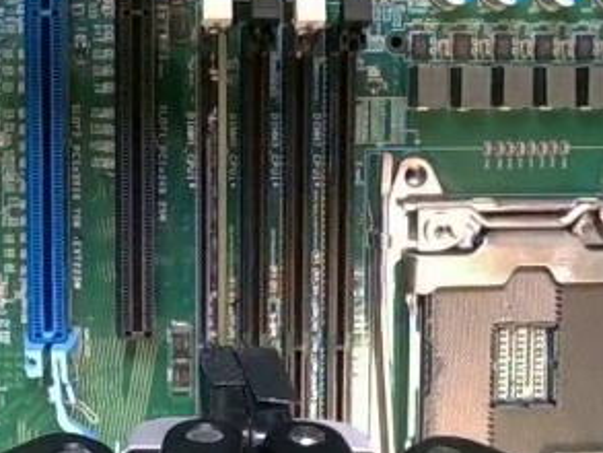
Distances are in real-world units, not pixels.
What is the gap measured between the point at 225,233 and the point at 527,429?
0.297 feet

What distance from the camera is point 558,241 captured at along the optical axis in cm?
21.0

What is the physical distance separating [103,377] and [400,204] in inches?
3.28

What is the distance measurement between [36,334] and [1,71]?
0.062 metres

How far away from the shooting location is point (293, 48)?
0.617 feet

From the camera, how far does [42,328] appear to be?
7.20 inches

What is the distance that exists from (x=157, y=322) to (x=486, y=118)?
3.71 inches

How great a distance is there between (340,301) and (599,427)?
0.074 meters

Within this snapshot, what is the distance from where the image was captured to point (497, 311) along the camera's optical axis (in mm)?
211

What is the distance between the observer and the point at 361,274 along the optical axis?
20.4 centimetres

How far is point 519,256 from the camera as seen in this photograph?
8.22 inches

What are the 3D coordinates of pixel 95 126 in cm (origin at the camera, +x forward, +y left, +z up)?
(18.7, 4.9, 2.4)

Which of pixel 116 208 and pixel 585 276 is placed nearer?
pixel 116 208

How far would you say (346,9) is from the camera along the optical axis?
0.177 metres

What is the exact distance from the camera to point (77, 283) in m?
0.192

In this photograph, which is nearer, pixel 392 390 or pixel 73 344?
pixel 73 344

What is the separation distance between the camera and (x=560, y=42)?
20.6 centimetres

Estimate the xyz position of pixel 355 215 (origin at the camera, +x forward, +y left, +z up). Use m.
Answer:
(0.201, -0.012, 0.003)

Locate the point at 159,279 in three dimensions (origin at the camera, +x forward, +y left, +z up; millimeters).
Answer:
(195, 34, -13)

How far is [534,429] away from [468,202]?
6.0 cm
